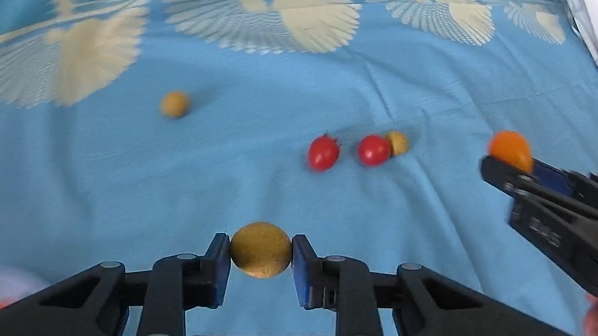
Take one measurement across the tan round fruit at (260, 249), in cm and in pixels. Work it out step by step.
True span ≈ 2.3 cm
Edges: (260, 221), (260, 278)
Span in pixels = 278 - 221 = 57 px
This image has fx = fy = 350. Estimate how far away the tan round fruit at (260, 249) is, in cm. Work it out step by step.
Distance = focal length × true span / span in pixels = 350 × 2.3 / 57 = 14.1 cm
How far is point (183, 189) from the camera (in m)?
0.30
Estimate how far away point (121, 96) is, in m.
0.35
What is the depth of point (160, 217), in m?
0.28
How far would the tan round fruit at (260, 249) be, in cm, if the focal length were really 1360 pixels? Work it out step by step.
Distance = focal length × true span / span in pixels = 1360 × 2.3 / 57 = 54.9 cm
